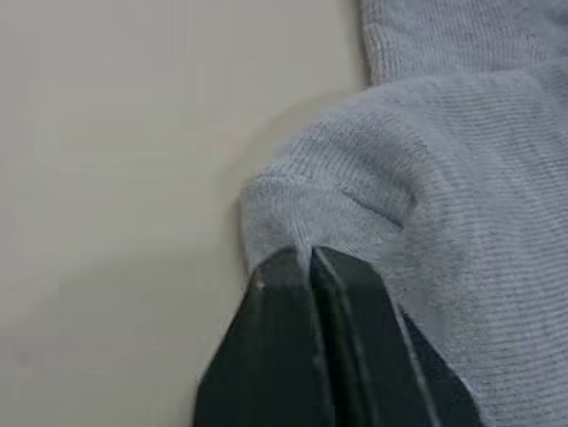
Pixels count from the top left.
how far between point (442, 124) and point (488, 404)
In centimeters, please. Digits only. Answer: 5
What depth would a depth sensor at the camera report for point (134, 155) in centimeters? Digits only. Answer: 11
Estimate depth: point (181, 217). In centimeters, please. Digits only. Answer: 11
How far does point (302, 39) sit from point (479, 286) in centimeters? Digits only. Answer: 7
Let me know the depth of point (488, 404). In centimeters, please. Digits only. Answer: 9
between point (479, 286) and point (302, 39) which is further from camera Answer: point (302, 39)
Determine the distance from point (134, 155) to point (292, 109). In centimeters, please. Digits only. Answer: 4
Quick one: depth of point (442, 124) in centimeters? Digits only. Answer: 12
